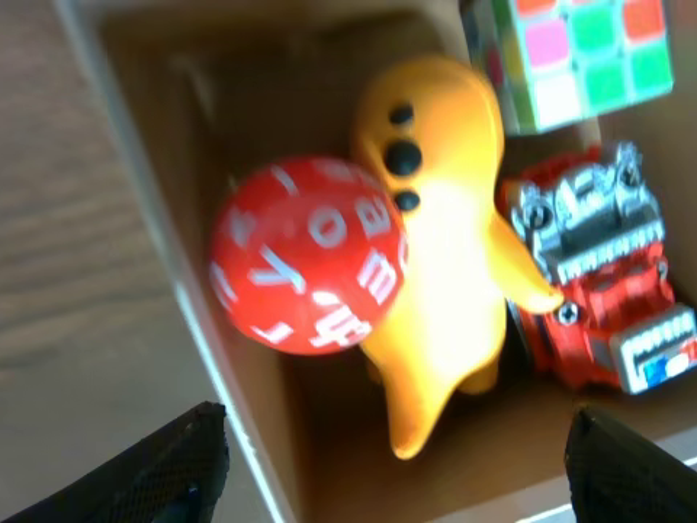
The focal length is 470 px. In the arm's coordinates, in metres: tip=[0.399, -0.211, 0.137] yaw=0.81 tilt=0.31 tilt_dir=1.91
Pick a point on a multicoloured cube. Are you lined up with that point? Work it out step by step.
Multicoloured cube: at (571, 55)
Going straight down, the gripper lands at: (364, 345)
Offset right in the picture ≈ 0.076 m
Offset up in the picture ≈ 0.093 m
Picture right, in the arm's axes = (cos(yaw), sin(yaw)) = (cos(0.81), sin(0.81)) = (0.689, 0.724)
Picture up, in the arm's axes = (-sin(yaw), cos(yaw)) = (-0.724, 0.689)
Move = offset right * picture right + offset up * picture up = 0.076 * (0.689, 0.724) + 0.093 * (-0.724, 0.689) = (-0.015, 0.119) m
Target = tip + move = (0.399, -0.211) + (-0.015, 0.119) = (0.384, -0.092) m
Length of the move = sqrt((-0.015)^2 + 0.119^2) = 0.120 m
Lined up (within 0.02 m)? 0.120 >= 0.02, so no
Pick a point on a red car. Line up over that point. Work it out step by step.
Red car: at (616, 340)
Going straight down, the gripper lands at: (364, 345)
Offset right in the picture ≈ 0.091 m
Offset up in the picture ≈ -0.006 m
Picture right, in the arm's axes = (cos(yaw), sin(yaw)) = (cos(0.81), sin(0.81)) = (0.689, 0.724)
Picture up, in the arm's axes = (-sin(yaw), cos(yaw)) = (-0.724, 0.689)
Move = offset right * picture right + offset up * picture up = 0.091 * (0.689, 0.724) + (-0.006) * (-0.724, 0.689) = (0.067, 0.062) m
Target = tip + move = (0.399, -0.211) + (0.067, 0.062) = (0.466, -0.149) m
Length of the move = sqrt(0.067^2 + 0.062^2) = 0.091 m
Lined up already (within 0.02 m)? 0.091 >= 0.02, so no
